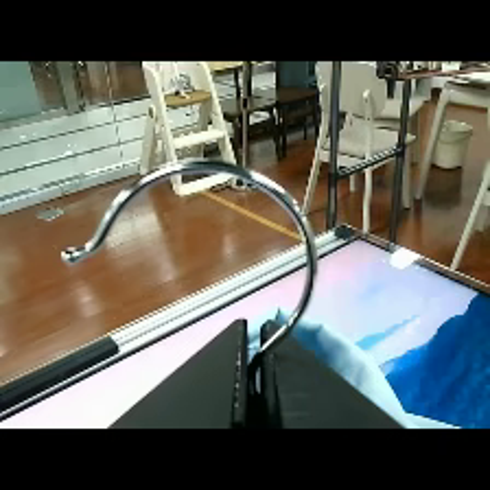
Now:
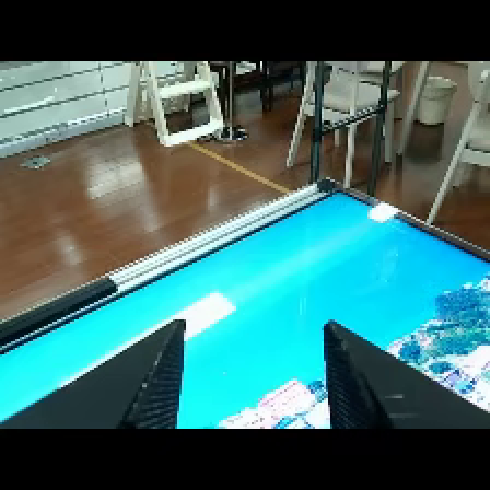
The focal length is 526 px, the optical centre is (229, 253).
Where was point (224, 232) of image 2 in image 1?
[236, 285]
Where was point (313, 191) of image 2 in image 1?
[330, 239]
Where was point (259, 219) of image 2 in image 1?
[274, 270]
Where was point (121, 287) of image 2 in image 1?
[123, 348]
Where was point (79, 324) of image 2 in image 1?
[78, 389]
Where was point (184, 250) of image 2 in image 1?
[193, 305]
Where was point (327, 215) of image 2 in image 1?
[346, 264]
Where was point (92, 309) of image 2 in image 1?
[93, 373]
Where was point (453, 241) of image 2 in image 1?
[487, 291]
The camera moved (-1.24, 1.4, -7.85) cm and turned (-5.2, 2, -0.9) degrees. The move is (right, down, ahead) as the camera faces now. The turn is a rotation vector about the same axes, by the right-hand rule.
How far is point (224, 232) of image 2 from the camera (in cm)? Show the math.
Match in image 1: (236, 285)
Lens distortion: small
Without the rotation = (236, 285) rotated by (5.2, -2, 0.9) degrees = (218, 237)
Parallax in x = 218 - 224 = -6 px, too small to triangulate
Estimated depth ~ 122.2 cm
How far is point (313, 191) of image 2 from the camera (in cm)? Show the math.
Match in image 1: (330, 239)
Lens distortion: small
Without the rotation = (330, 239) rotated by (5.2, -2, 0.9) degrees = (312, 193)
Parallax in y = 193 - 191 = 2 px, too small to triangulate
Estimated depth ~ 138.4 cm
